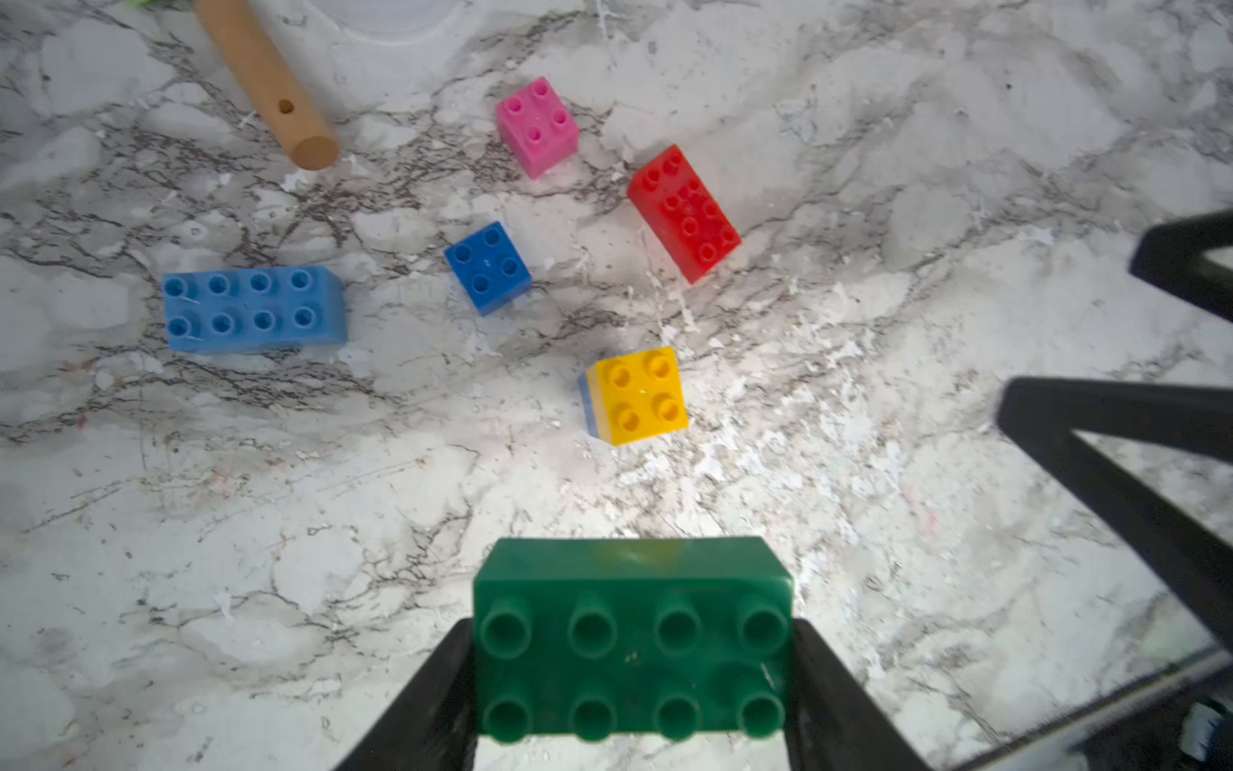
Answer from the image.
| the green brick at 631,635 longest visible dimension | 5.6cm. |
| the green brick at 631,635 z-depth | 8.1cm. |
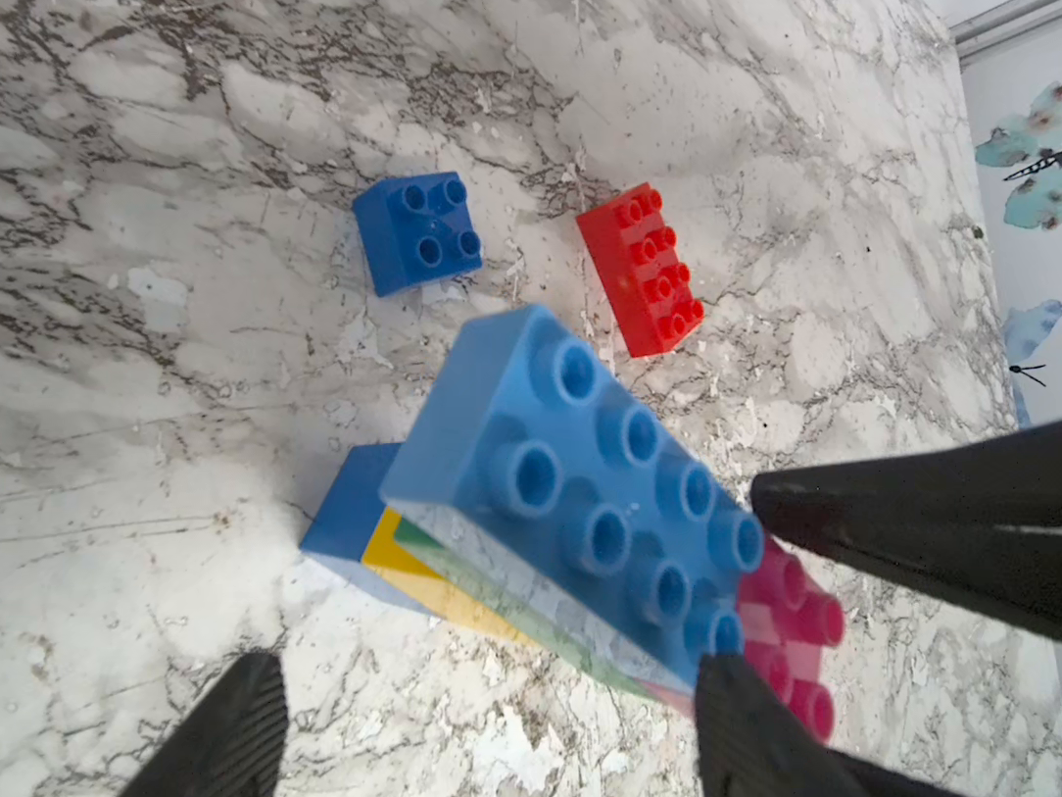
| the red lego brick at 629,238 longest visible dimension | 6.3cm. |
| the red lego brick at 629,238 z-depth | 27.4cm. |
